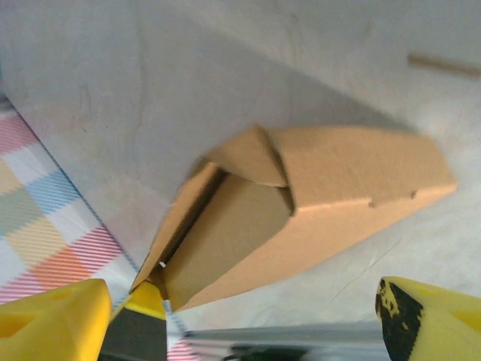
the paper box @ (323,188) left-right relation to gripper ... Right.
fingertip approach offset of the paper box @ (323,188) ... 4.6 centimeters.
